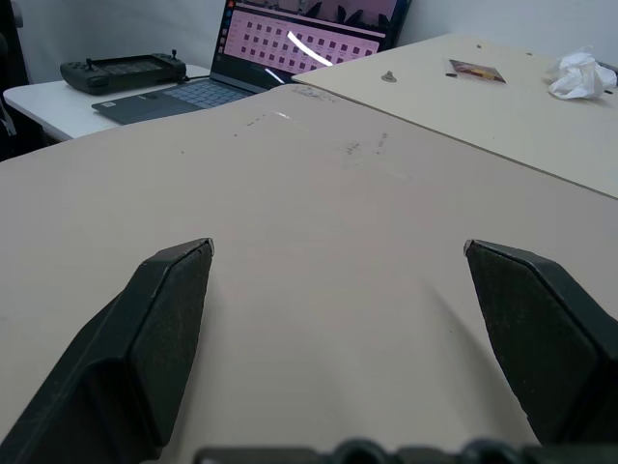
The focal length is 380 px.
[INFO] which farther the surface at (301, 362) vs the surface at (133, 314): The surface at (301, 362).
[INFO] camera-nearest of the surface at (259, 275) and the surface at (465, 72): The surface at (259, 275).
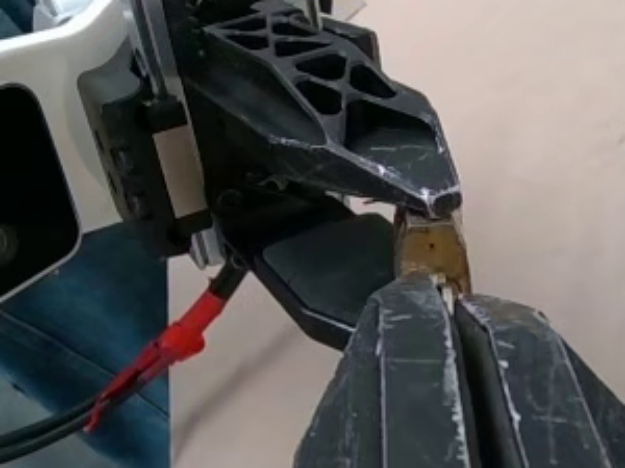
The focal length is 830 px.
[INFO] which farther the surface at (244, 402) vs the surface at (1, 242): The surface at (244, 402).
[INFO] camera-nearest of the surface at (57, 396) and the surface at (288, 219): The surface at (288, 219).
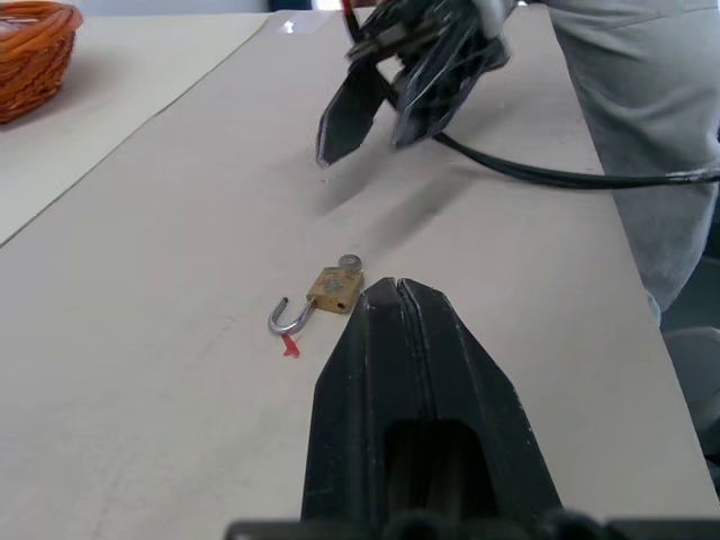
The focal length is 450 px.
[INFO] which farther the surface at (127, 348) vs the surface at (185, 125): The surface at (185, 125).
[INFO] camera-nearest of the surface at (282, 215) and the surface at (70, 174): The surface at (282, 215).
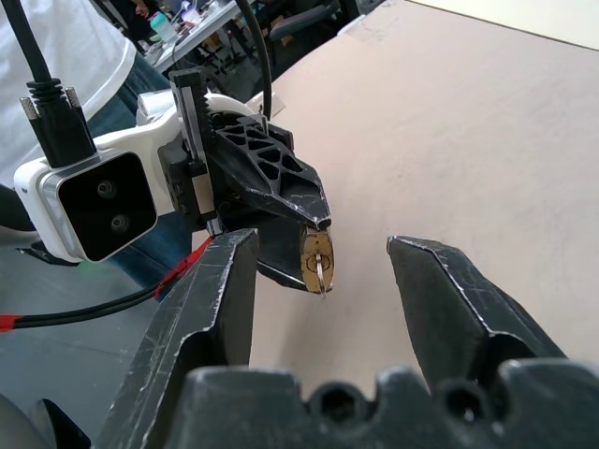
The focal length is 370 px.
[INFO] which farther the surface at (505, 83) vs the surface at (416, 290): The surface at (505, 83).
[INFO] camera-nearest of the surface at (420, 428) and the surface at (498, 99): The surface at (420, 428).
